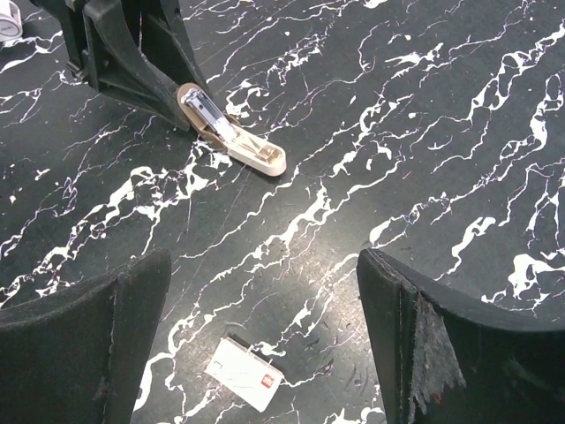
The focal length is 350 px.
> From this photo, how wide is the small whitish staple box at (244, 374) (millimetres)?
33mm.
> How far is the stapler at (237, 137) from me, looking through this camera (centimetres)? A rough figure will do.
32cm.
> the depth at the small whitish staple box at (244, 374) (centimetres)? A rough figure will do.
27cm.
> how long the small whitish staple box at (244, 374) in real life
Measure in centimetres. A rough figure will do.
6cm.
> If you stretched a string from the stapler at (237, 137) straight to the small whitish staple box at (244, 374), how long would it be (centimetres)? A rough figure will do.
20cm.
